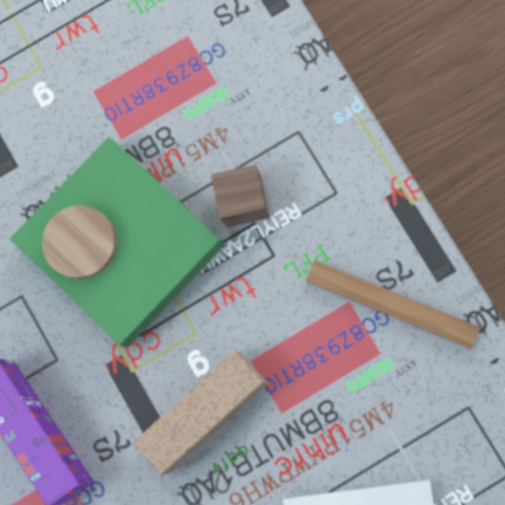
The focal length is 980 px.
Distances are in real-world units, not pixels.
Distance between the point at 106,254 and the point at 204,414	11.2 cm
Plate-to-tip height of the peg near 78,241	0.7 cm
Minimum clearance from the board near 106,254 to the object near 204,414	5.0 cm
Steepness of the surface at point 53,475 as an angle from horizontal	0 degrees
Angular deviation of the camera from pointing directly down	13 degrees
